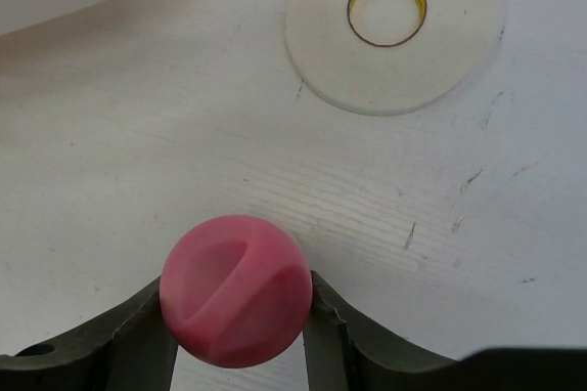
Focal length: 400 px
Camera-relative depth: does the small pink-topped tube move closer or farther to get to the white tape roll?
farther
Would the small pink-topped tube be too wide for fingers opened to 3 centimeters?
Yes
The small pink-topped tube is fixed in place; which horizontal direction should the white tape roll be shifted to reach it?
left
